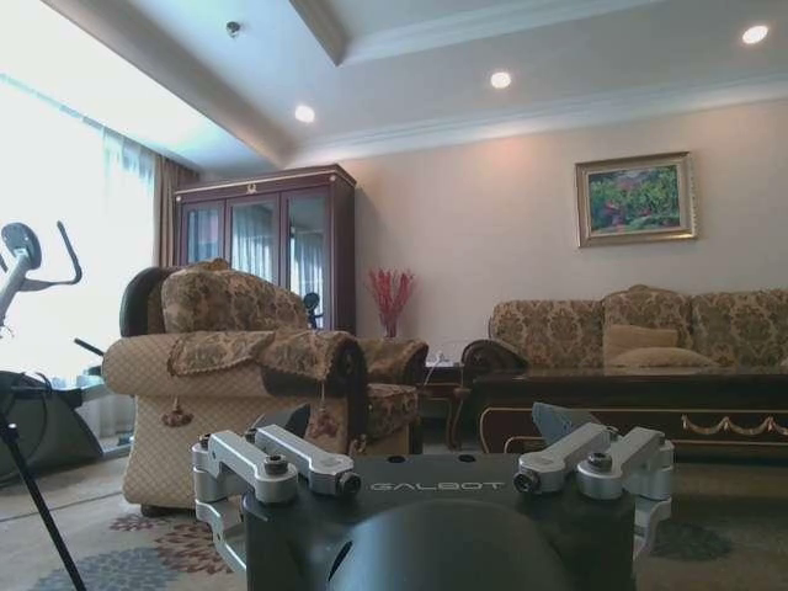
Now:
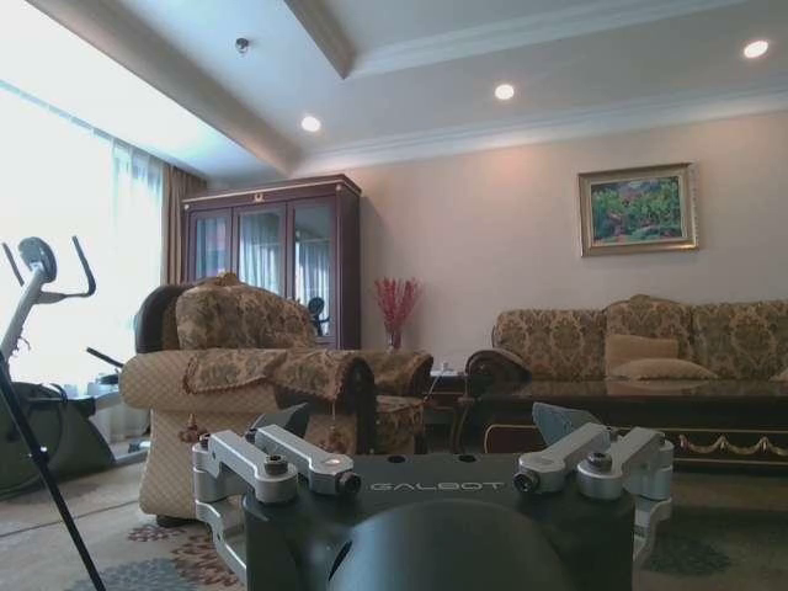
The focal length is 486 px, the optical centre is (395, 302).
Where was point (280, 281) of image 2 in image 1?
[274, 274]
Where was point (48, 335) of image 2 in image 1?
[33, 324]
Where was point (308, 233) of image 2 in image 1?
[302, 225]
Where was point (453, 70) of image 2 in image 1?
[448, 57]
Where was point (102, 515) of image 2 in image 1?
[85, 505]
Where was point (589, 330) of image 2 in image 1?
[587, 321]
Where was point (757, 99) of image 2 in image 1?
[756, 87]
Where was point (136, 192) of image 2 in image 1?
[127, 184]
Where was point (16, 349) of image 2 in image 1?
[1, 337]
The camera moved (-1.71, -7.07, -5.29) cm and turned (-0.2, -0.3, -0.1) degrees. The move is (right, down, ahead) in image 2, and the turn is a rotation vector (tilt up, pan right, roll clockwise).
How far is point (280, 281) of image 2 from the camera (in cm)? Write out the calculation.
In image 1: (274, 274)
Lens distortion: small
Without the rotation = (274, 274) rotated by (0.2, 0.3, 0.1) degrees = (277, 272)
Disparity in y = 272 − 281 = -9 px, too small to triangulate
Estimated depth ≈ 369.9 cm
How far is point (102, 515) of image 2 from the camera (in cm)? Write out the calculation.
In image 1: (85, 505)
Lens distortion: small
Without the rotation = (85, 505) rotated by (0.2, 0.3, 0.1) degrees = (89, 502)
Disparity in x = 89 − 102 = -13 px
Pixels from centre = 89 − 395 = -306 px
Depth = (focal length × move right − pixels from centre × move ahead) / disparity = (486 × (-1.71) − (-306) × (-5.29)) / (-13) = (-831.06 − 1618.74) / (-13) = -2449.8 / (-13) = 188.4 cm
